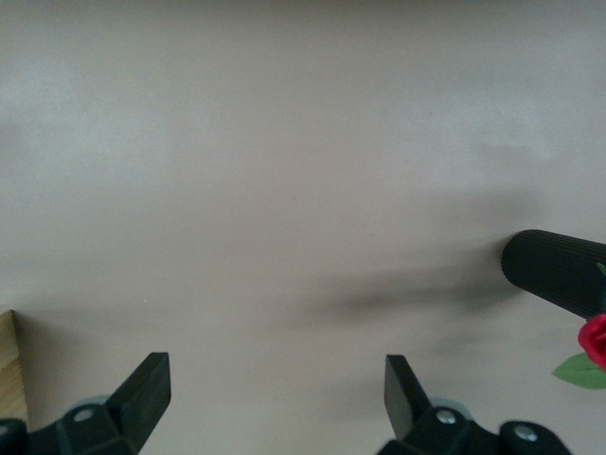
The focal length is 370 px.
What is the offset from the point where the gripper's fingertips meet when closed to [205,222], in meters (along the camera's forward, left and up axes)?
(0.376, 0.136, 0.070)

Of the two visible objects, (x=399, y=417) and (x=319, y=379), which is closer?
(x=399, y=417)

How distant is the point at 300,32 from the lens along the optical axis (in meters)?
0.508

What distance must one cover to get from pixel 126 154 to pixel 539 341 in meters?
0.713

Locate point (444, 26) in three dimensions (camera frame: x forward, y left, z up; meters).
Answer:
(0.519, -0.199, 0.290)

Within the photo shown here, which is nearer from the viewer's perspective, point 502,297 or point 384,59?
point 384,59

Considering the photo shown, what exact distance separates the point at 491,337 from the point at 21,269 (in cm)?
73.6

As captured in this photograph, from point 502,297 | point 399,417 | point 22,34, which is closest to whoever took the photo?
point 399,417

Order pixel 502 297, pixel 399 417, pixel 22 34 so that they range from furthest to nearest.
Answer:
pixel 502 297 → pixel 22 34 → pixel 399 417

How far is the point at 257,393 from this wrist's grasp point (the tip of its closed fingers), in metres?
0.475

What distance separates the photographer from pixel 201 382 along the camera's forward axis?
57.8 cm

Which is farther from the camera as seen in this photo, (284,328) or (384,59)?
(284,328)

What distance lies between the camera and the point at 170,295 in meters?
0.553

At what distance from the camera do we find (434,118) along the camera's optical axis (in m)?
0.537

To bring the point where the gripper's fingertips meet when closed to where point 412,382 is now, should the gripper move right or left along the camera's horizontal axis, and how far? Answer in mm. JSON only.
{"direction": "right", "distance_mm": 47}

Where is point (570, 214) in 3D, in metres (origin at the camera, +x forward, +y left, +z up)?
(0.574, -0.419, 0.023)

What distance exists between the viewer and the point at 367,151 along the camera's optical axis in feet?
1.768

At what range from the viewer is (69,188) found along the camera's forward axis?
0.520 metres

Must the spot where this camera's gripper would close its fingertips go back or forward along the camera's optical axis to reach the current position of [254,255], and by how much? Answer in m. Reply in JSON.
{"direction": "forward", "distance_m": 0.388}

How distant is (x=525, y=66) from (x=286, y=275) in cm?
47.1

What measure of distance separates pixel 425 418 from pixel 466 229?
509 mm

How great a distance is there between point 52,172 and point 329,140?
1.306ft

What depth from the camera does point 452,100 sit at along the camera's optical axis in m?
0.535

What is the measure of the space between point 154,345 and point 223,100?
0.384 m

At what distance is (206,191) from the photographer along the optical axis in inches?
20.99

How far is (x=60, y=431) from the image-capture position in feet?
0.327

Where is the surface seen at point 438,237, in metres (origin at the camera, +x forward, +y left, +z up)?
(0.566, -0.206, -0.013)
